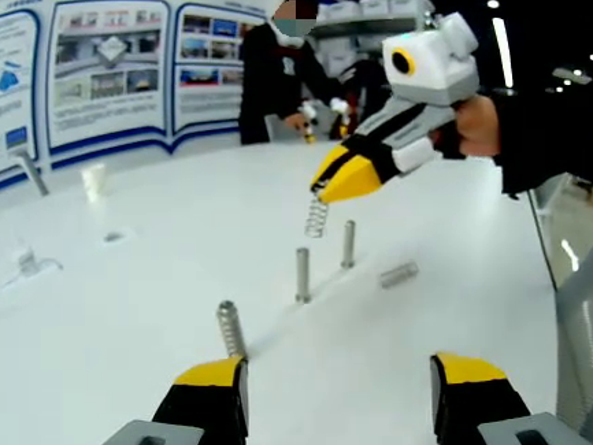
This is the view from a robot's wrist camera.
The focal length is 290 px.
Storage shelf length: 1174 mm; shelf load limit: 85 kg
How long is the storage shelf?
1174 mm
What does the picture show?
A hand-held gripper with yellow-tipped jaws holds a coil spring above a white table with upright metal pins, while another person stands in the background near wall posters.
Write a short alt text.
A yellow-tipped gripper holding a spring over metal pins on a white table.
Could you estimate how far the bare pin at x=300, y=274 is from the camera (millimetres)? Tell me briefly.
Roughly 274 millimeters.
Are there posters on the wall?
Yes, there are posters with pictures on the wall.
